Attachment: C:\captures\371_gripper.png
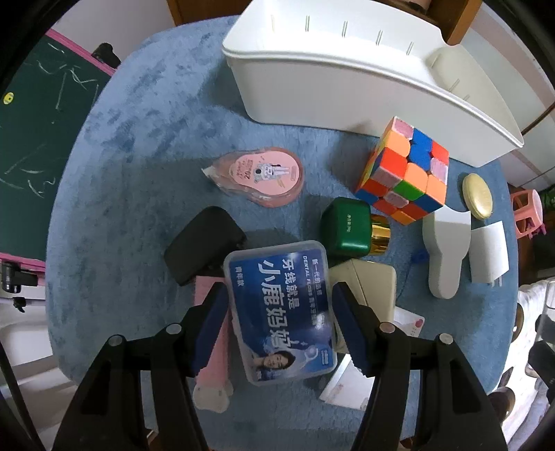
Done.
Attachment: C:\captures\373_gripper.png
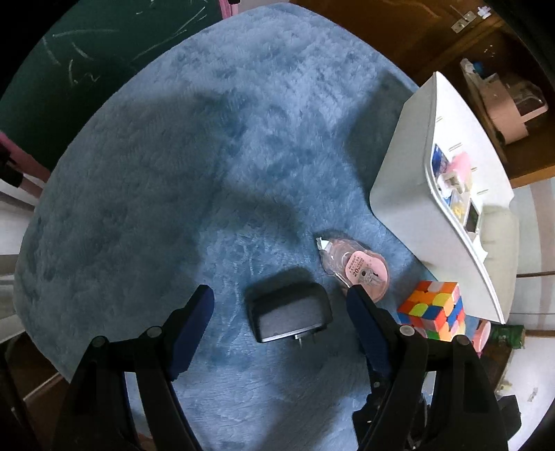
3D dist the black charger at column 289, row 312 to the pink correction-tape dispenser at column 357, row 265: 6.5 cm
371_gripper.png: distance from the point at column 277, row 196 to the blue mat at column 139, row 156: 15.2 cm
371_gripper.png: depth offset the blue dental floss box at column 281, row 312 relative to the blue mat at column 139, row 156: -6.4 cm
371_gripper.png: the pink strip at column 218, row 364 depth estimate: 11.9 cm
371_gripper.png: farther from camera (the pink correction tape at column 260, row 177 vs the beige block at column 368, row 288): The pink correction tape
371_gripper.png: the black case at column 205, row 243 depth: 13.4 cm
